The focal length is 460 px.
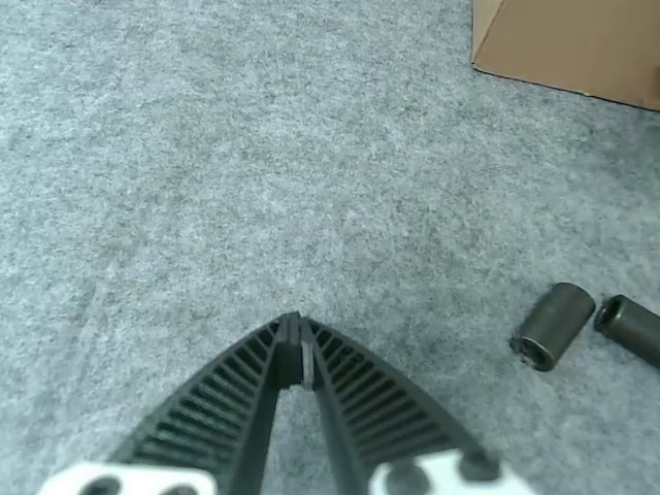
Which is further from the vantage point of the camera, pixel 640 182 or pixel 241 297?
pixel 640 182

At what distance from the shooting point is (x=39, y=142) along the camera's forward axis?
0.205 m

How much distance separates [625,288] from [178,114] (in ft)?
0.719

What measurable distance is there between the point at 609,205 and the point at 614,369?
0.083m

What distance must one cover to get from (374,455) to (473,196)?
0.166m

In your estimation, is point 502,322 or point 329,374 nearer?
point 329,374

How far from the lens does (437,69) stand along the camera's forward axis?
259 mm

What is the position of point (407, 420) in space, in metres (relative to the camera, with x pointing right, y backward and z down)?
(0.014, -0.085, 0.032)

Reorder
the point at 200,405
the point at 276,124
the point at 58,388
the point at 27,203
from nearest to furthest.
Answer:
the point at 200,405
the point at 58,388
the point at 27,203
the point at 276,124

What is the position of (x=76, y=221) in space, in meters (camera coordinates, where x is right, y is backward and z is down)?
(-0.103, -0.190, -0.011)

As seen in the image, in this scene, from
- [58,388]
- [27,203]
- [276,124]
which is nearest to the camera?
[58,388]

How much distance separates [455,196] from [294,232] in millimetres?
79

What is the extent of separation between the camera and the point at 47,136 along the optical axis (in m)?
0.207

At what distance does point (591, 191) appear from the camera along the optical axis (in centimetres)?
23.2

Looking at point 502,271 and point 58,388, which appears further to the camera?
point 502,271

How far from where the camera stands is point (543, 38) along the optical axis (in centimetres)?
23.9

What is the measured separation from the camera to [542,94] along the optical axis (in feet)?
0.855

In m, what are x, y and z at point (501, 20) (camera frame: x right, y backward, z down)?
(0.087, -0.234, -0.114)

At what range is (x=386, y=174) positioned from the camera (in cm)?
22.1

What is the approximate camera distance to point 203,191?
0.204 m

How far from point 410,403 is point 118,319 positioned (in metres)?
0.128

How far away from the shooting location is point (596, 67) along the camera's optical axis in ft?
0.810
